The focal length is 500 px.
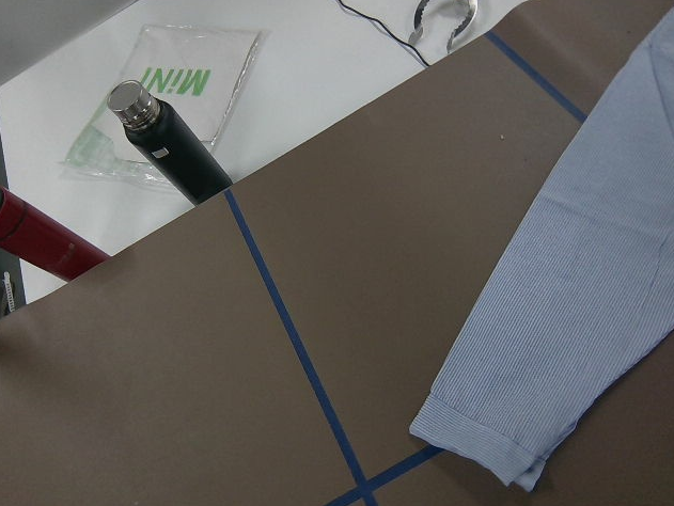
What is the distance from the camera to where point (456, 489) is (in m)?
0.440

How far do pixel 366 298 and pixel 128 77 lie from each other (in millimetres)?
723

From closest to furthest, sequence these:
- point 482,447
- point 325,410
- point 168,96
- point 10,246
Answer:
point 482,447
point 325,410
point 10,246
point 168,96

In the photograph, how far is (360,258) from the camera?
1.839 ft

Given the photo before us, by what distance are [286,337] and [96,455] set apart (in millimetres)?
245

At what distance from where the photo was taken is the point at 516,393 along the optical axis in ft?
1.494

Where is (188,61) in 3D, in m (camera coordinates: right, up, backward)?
(-0.279, 0.361, -0.936)

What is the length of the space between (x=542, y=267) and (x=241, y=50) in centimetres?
67.7

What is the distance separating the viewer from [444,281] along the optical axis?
1.720 feet

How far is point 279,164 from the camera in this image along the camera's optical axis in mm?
650

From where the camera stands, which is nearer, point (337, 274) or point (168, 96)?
point (337, 274)

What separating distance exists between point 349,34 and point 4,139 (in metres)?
0.713

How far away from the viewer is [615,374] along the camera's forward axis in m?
0.442

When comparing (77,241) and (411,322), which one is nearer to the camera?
(411,322)

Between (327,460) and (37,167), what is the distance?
79.7 cm

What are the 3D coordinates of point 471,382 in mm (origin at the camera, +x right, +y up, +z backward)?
(128, -124, -473)

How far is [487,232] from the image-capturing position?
53.5 cm

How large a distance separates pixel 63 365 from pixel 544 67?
27.12 inches

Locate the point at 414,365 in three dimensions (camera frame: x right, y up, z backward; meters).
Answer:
(0.078, -0.112, -0.495)

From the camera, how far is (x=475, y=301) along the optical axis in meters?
0.506

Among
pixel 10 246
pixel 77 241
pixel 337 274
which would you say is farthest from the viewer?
pixel 77 241

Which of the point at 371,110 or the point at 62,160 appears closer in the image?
the point at 371,110

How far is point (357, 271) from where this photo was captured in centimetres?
55.5
